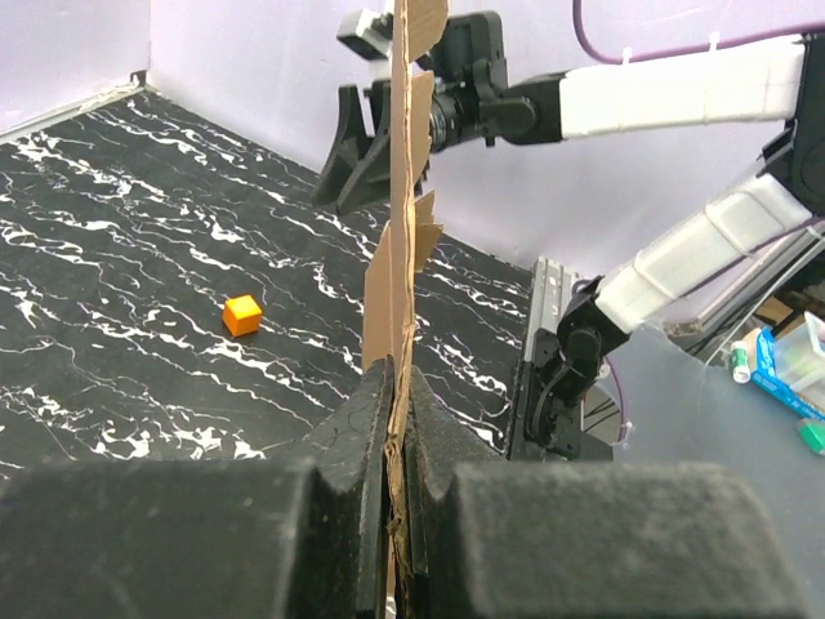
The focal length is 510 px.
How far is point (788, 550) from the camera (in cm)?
59.4
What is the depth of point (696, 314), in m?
0.849
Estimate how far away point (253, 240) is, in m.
0.650
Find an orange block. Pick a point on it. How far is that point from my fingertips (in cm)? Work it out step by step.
Where the fingertips would meet: at (396, 377), depth ≈ 14.9 cm
Orange block: at (241, 312), depth ≈ 52.1 cm
Ahead = object depth - fingertip depth = 52.1 - 14.9 = 37.2 cm
Right of the fingertips ≈ -16.5 cm
Down from the fingertips ≈ -1.9 cm
Total distance = √(ahead² + right² + down²) = √(37.2² + (-16.5)² + (-1.9)²) = 40.7 cm
